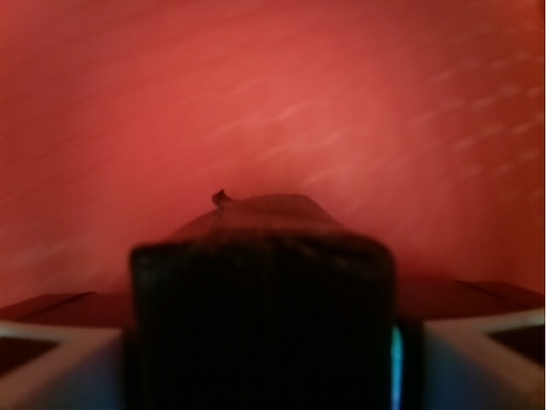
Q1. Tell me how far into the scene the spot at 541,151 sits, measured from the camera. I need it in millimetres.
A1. 81 millimetres from the camera.

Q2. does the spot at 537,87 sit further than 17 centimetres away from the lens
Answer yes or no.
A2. no

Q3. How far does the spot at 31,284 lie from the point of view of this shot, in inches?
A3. 3.2 inches or so.

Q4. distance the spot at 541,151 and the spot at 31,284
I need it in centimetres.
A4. I'd say 16.8 centimetres.

